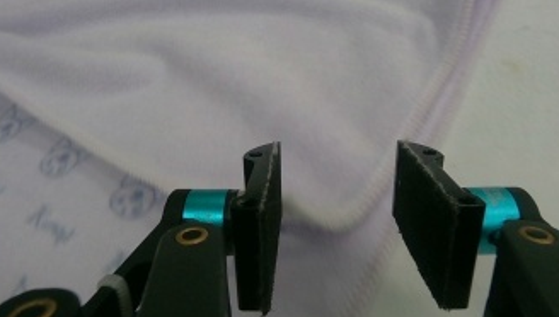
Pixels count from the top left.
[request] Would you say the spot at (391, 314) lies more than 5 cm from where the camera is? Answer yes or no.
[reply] Yes
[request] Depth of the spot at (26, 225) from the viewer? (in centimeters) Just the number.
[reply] 17
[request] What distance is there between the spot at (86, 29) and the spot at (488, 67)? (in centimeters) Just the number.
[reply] 23
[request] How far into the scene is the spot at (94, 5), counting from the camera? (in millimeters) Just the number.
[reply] 250
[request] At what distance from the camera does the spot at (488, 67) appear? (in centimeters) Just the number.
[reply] 18
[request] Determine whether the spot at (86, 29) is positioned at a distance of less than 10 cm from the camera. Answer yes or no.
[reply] No
